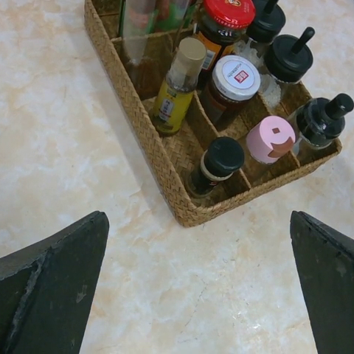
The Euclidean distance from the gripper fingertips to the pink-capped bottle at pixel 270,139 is 0.235 metres.
